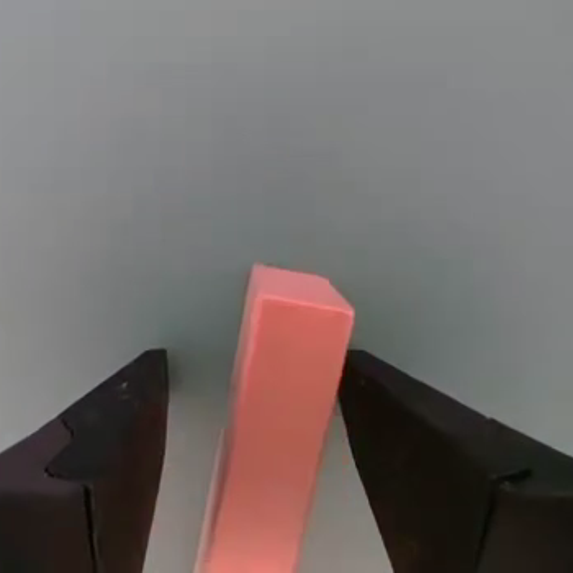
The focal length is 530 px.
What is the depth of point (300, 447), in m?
0.08
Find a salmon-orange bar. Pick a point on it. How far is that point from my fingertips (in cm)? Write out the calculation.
Where the fingertips would meet: at (264, 376), depth ~ 11.0 cm
Salmon-orange bar: at (279, 413), depth ~ 8.3 cm
Forward = object depth - fingertip depth = 8.3 - 11.0 = -2.7 cm
Right of the fingertips ~ 0.0 cm
Down from the fingertips ~ 0.1 cm
Total distance = sqrt(forward**2 + right**2 + down**2) = sqrt((-2.7)**2 + 0.0**2 + 0.1**2) = 2.7 cm
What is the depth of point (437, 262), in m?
0.09
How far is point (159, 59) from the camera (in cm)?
8.6
